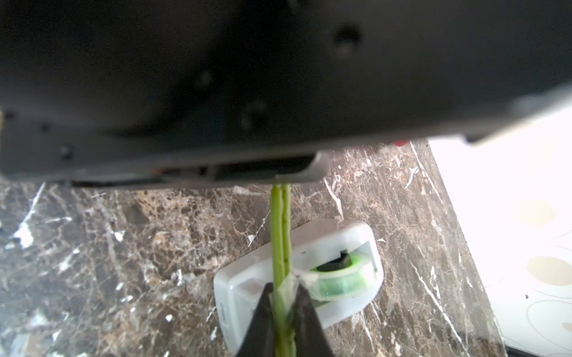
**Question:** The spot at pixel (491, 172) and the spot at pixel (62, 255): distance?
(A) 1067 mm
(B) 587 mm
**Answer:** B

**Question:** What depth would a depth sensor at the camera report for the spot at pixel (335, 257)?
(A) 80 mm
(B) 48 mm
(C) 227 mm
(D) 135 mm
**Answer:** D

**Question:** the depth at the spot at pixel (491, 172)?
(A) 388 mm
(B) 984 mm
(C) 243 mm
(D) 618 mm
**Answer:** A

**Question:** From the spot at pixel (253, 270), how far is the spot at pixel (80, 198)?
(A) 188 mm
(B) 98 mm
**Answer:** B

